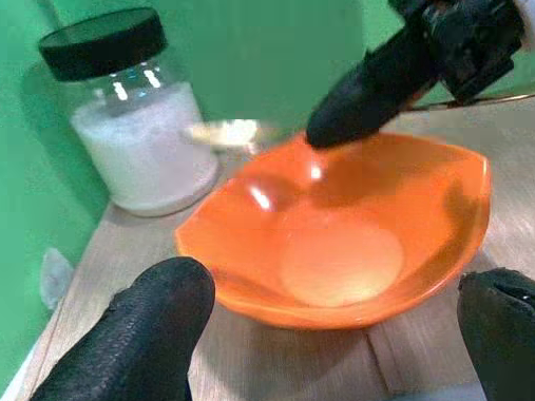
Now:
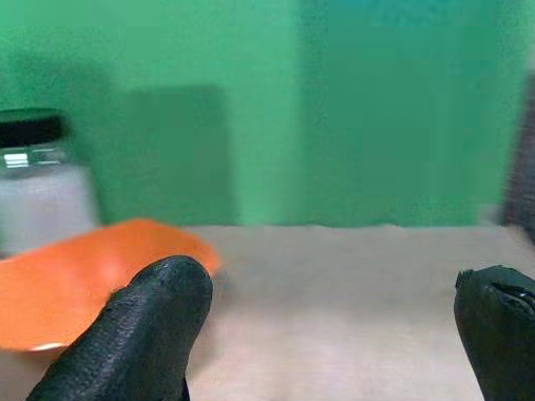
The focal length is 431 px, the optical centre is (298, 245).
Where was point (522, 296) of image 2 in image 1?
on the gripper
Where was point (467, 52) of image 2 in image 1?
out of view
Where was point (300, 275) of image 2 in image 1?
[497, 162]
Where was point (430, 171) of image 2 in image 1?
out of view
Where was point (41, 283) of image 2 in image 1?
[229, 243]
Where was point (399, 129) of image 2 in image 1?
out of view
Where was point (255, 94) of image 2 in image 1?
out of view
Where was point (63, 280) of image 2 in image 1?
[247, 232]
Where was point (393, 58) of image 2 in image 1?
out of view
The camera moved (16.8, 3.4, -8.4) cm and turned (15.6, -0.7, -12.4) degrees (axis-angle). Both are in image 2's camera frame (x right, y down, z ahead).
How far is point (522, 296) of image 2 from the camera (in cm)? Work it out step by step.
Match in image 1: it moves with the camera, so can't triangulate
Depth by eye: about 7.7 cm
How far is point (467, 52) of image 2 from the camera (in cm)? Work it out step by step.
Match in image 1: out of view, so can't triangulate
Depth by eye: about 45.2 cm
